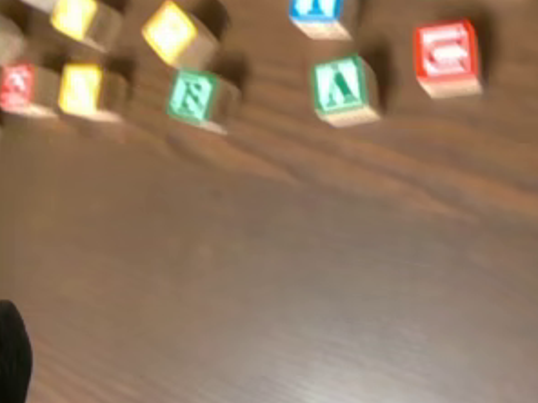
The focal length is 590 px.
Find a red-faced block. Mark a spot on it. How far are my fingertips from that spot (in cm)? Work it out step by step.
Where the fingertips would meet: at (307, 335), depth ~ 9.5 cm
Red-faced block: at (446, 40), depth ~ 30.8 cm
Ahead = object depth - fingertip depth = 30.8 - 9.5 = 21.3 cm
Right of the fingertips ~ 7.2 cm
Down from the fingertips ~ -7.5 cm
Distance = sqrt(ahead**2 + right**2 + down**2) = sqrt(21.3**2 + 7.2**2 + (-7.5)**2) = 23.7 cm
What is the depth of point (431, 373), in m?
0.31
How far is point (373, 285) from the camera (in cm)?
32.7
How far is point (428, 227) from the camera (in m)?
0.32
